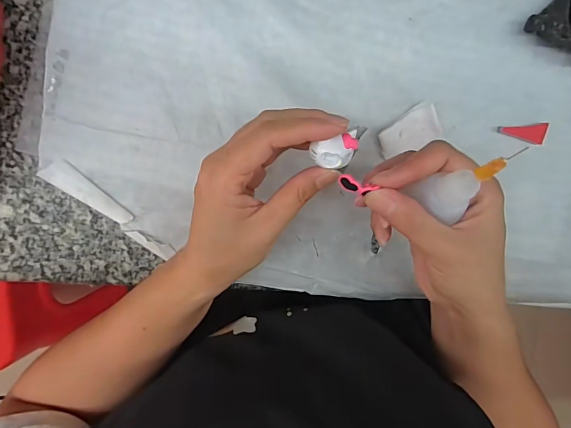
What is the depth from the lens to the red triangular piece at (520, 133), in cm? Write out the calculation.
Opposite edges: (496, 131), (548, 126)
Physical size across the view: about 3.9 cm
Size in the image = sqrt((548 - 496)^2 + (131 - 126)^2) = 52 px
Focal length: about 390 px
Distance from the camera = focal length * physical size / size in the image = 390 * 3.9 / 52 = 29.2 cm
